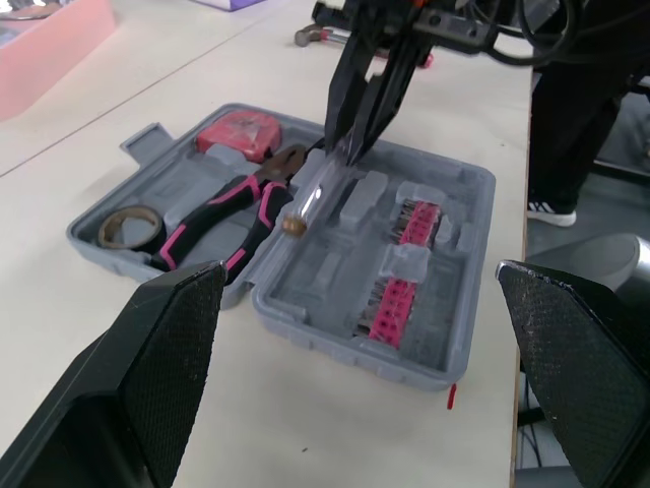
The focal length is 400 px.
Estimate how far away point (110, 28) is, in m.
0.508
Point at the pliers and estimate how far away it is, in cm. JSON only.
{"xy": [267, 185], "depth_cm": 29.2}
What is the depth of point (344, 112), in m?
0.235
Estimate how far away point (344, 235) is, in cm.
27.5
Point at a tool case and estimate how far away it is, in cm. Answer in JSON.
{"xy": [315, 282], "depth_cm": 24.5}
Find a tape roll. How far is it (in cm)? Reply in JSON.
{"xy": [149, 243], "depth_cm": 25.4}
